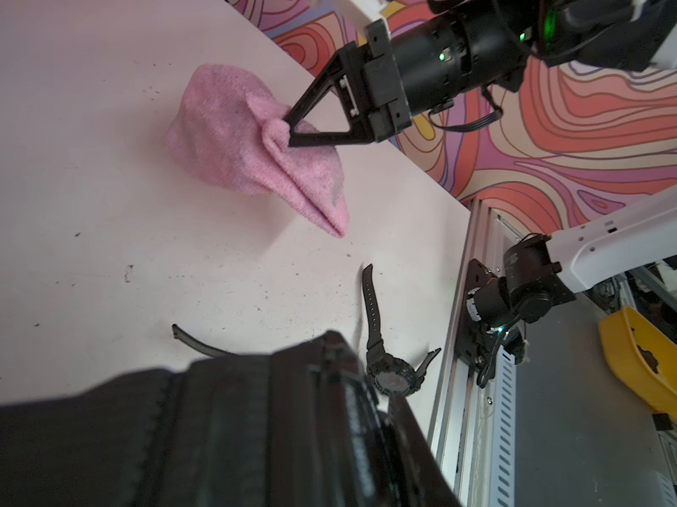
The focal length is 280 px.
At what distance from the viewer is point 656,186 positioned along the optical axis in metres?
0.492

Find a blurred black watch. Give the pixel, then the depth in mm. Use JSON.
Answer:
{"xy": [193, 341], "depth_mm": 257}

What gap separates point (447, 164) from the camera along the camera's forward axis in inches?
25.24

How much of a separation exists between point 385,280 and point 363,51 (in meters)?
0.268

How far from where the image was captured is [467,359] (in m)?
0.390

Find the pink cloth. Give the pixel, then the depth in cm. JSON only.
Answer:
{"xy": [227, 140], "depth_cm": 25.2}

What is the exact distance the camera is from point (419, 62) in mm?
204

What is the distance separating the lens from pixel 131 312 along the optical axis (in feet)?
0.851

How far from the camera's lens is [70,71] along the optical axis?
1.155 ft

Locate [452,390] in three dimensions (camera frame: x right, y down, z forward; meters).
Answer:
(0.149, 0.166, 0.362)

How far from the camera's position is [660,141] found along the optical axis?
1.493 ft

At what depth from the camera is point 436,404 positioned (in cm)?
34.3

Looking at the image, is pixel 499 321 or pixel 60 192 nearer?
pixel 60 192

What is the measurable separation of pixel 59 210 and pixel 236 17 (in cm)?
49.3

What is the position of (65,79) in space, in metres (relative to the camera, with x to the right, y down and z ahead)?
(-0.314, -0.189, 0.344)

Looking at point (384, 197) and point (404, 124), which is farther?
point (384, 197)

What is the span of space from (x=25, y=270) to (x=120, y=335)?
88 millimetres

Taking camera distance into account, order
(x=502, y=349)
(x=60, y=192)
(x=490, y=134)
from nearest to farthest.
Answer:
1. (x=60, y=192)
2. (x=502, y=349)
3. (x=490, y=134)

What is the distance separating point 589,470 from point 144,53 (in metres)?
0.850
